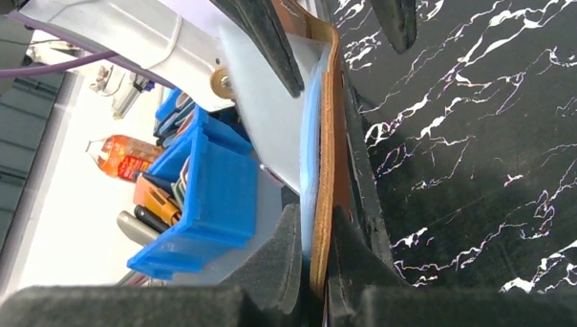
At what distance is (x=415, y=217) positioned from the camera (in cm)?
37.9

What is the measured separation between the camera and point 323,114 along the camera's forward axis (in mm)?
114

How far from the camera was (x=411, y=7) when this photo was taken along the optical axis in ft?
0.424

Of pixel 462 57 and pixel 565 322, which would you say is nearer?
pixel 565 322

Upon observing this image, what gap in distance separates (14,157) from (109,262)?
3.913ft

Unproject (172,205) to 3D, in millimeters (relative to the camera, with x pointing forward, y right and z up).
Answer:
(630, -170, -62)

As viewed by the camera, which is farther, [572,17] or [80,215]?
[80,215]

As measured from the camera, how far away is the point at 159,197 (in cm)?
64.4

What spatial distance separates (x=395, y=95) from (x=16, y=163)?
233.4 cm

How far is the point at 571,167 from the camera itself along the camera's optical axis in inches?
11.00

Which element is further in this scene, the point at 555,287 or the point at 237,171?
the point at 237,171

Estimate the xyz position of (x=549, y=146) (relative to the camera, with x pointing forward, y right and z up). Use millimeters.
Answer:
(296, 198, 13)

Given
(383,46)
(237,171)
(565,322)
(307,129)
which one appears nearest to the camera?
(565,322)

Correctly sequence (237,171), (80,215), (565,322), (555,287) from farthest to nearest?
(80,215) > (237,171) > (555,287) > (565,322)

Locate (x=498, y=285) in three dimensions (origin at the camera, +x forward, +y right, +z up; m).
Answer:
(0.297, 0.157, -0.091)

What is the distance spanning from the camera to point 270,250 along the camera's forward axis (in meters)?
0.100

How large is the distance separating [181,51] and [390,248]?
27.2 centimetres

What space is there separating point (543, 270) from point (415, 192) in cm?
13.5

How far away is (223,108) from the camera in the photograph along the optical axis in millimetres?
481

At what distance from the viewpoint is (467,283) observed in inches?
12.50

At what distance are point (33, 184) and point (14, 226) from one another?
0.812ft

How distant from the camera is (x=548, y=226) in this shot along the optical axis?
0.920ft

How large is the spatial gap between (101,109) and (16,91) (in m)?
1.059
